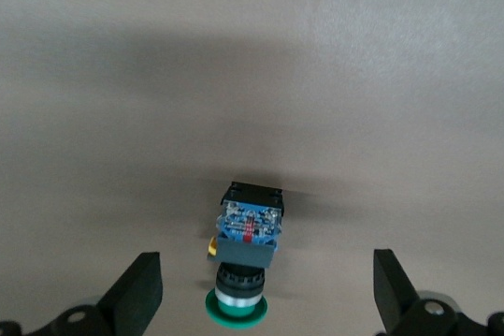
How far off is the button seen at (245,250) from whoever took this picture?
[1] 11 centimeters
[2] 20 centimeters
2
Is my end effector aligned on the button seen at (245,250) inside 4 centimeters?
[1] No
[2] Yes
2
